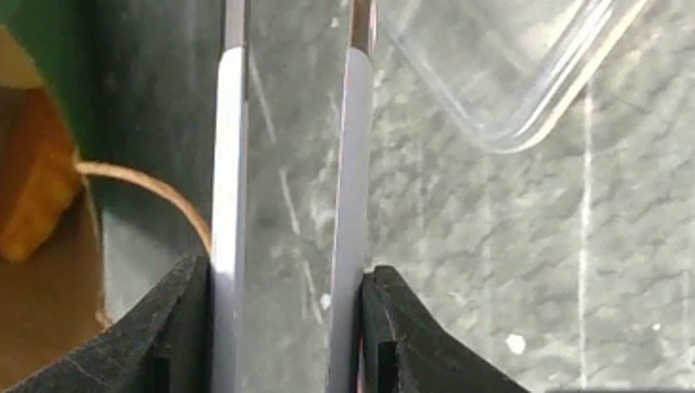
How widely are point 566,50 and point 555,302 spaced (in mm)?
78

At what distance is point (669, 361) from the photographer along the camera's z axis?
0.230 metres

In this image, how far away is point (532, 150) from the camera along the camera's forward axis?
25.9cm

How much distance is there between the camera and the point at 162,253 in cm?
51.3

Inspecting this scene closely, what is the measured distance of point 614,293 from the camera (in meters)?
0.241

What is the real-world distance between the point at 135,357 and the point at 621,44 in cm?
17.5

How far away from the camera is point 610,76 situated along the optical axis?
0.761 ft

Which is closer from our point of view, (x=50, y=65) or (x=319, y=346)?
(x=319, y=346)

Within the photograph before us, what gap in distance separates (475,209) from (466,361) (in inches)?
7.42

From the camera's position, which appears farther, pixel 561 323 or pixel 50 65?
pixel 50 65

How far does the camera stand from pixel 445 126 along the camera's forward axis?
289 mm

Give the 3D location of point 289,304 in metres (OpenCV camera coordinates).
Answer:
(-0.028, 0.051, 0.394)

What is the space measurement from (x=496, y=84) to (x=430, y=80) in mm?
32

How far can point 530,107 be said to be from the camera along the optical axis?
0.257 m

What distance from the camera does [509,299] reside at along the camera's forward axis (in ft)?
0.906

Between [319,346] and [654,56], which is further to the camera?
[319,346]

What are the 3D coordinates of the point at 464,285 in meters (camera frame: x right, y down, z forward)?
(0.041, 0.031, 0.293)
